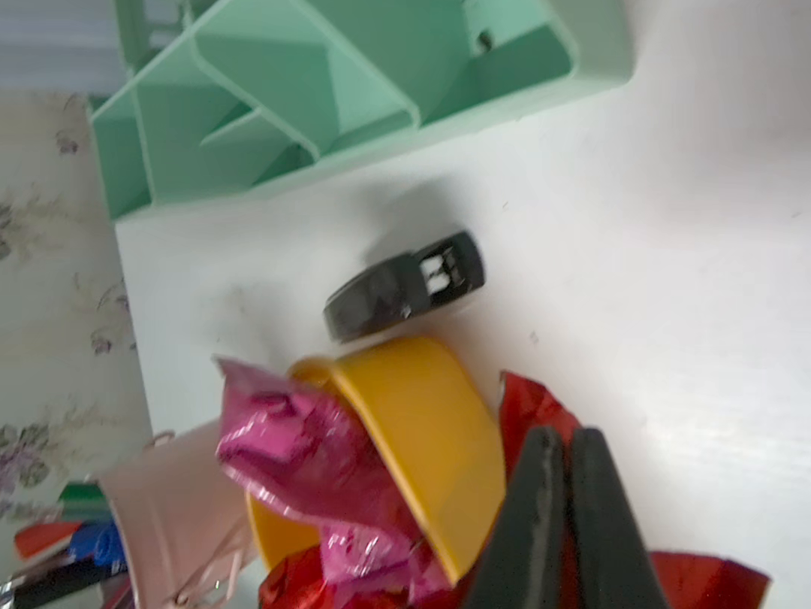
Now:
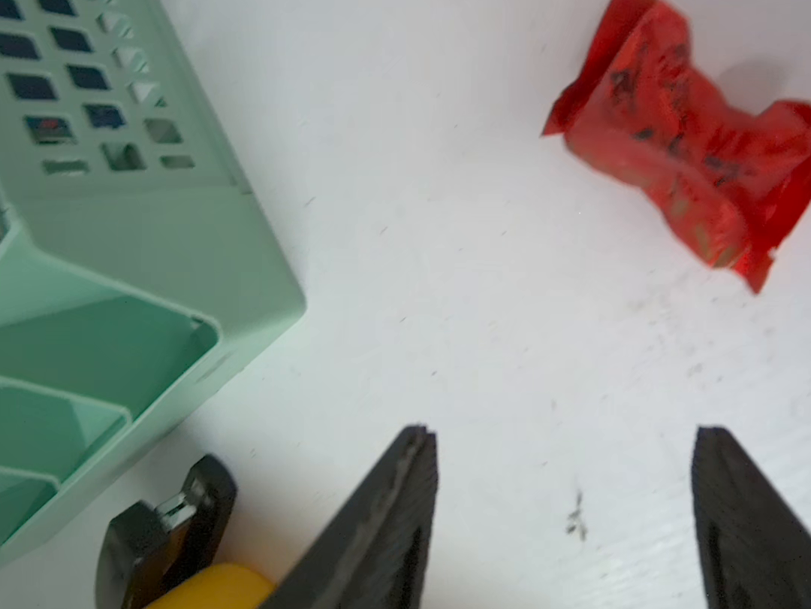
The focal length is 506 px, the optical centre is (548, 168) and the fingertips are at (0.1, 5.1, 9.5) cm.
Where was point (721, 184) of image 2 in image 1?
out of view
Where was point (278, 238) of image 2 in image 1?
out of view
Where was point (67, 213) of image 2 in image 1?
out of view
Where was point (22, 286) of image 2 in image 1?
out of view
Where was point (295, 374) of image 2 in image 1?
[588, 148]
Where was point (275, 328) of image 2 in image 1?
[593, 84]
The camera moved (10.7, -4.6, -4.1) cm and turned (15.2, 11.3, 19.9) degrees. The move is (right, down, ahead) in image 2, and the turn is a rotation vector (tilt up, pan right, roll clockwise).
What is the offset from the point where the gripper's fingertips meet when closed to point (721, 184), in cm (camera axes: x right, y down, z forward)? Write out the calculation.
Match in image 1: out of view, so can't triangulate
Depth: about 13.7 cm
Right of the camera = (x - centre x) * depth / focal length = (721 - 548) * 13.7 / 506 = 4.7 cm
Down from the camera = (y - centre y) * depth / focal length = (184 - 168) * 13.7 / 506 = 0.4 cm
From the fingertips = (right, down, depth) - fingertips = (4.7, 0.4, 13.7) - (0.1, 5.1, 9.5) = (4.6, -4.7, 4.2) cm
Between the fingers? no
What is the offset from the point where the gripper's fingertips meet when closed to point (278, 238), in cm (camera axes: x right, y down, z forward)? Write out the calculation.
Match in image 1: out of view, so can't triangulate
Depth: about 24.8 cm
Right of the camera: about -13.3 cm
Down from the camera: about 3.2 cm
From the fingertips = (right, down, depth) - fingertips = (-13.3, 3.2, 24.8) - (0.1, 5.1, 9.5) = (-13.4, -1.9, 15.3) cm
Between the fingers? no
